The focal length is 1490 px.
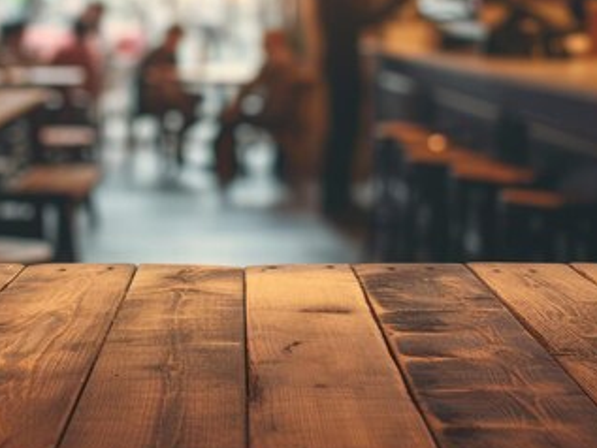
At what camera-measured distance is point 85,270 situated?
2.58 metres

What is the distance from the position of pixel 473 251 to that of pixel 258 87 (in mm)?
4444

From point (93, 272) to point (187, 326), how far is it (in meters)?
0.46

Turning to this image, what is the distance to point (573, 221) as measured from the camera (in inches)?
211

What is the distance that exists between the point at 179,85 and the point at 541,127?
6.19 m

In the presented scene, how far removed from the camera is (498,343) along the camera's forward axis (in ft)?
6.76

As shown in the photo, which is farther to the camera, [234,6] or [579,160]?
[234,6]

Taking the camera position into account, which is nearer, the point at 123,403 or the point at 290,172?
the point at 123,403

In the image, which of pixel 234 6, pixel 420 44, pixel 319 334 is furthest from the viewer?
pixel 234 6

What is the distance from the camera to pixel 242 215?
385 inches

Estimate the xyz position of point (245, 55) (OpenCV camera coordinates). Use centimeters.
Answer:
(-71, -226, 1991)

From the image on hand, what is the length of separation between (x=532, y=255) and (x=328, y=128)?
172 inches

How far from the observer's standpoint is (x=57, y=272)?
2568mm

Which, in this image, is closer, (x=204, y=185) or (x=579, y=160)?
(x=579, y=160)

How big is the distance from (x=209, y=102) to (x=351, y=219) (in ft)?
29.1

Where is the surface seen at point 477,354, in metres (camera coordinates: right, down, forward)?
(0.24, 0.17, 1.99)

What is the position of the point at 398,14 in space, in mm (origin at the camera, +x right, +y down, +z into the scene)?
(758, -1596, 11289)

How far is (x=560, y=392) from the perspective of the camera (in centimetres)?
182

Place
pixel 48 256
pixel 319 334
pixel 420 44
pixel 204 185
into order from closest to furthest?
pixel 319 334 → pixel 48 256 → pixel 420 44 → pixel 204 185

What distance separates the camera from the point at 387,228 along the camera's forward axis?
8.24 m

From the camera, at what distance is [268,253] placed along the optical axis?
8.27 meters

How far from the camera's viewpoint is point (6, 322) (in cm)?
218

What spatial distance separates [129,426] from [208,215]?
26.4 feet
